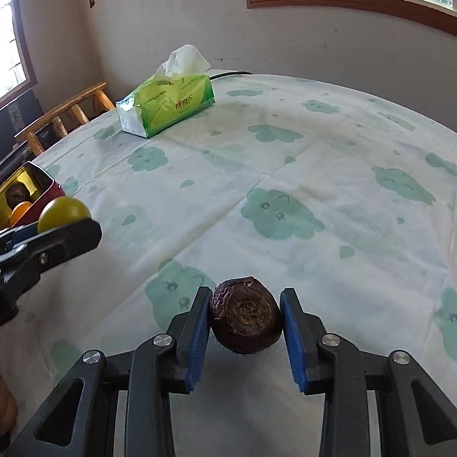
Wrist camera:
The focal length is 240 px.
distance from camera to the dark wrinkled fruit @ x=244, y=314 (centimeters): 9.8
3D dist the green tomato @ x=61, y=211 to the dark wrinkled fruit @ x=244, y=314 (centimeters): 11.4
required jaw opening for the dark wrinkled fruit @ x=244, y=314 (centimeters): 3.1
